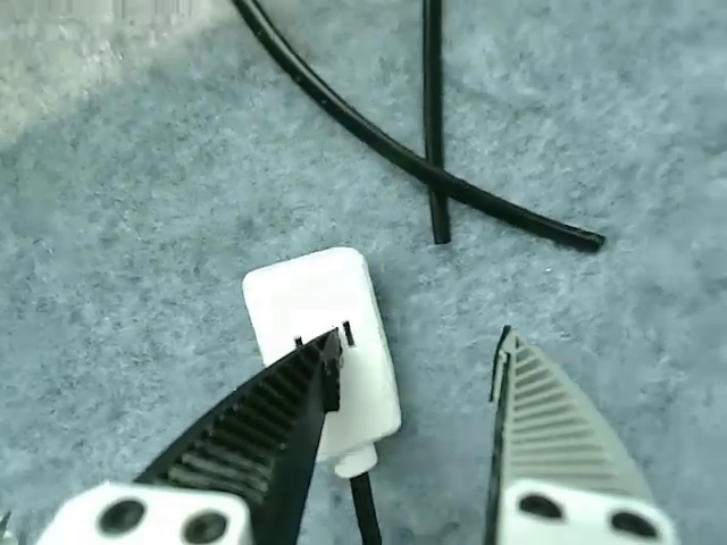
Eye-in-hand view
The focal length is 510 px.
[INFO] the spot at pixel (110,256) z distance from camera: 13.2 cm
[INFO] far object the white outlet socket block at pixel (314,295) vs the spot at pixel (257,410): the white outlet socket block at pixel (314,295)
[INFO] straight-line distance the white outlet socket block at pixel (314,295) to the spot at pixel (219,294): 2.6 cm
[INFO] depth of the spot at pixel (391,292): 12.7 cm
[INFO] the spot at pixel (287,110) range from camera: 12.0 cm
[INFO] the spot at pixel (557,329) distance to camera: 12.5 cm
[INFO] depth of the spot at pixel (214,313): 13.3 cm
